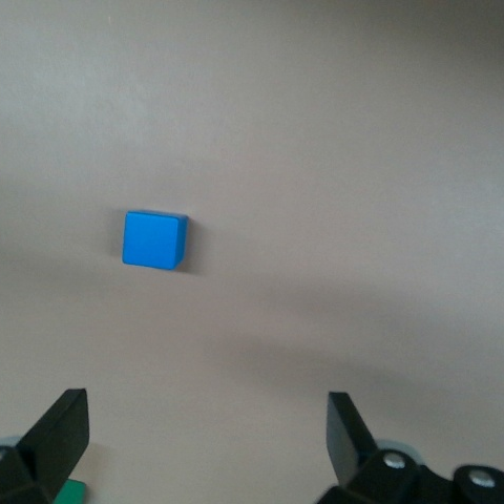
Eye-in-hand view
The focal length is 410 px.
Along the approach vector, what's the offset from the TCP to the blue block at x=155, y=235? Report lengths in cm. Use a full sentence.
The blue block at x=155, y=235 lies ahead of the gripper tips, along the gripper axis, by 21.4 centimetres.
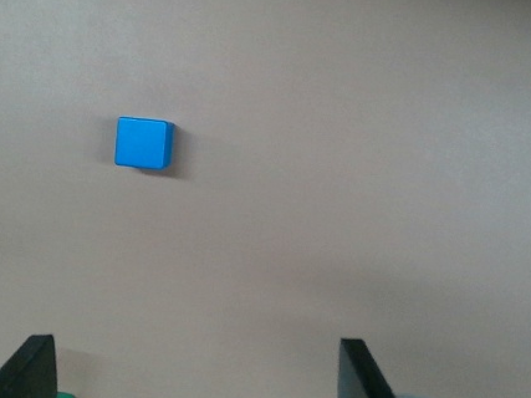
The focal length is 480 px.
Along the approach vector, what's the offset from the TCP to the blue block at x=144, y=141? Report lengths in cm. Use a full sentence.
The blue block at x=144, y=141 lies ahead of the gripper tips, along the gripper axis, by 32.6 centimetres.
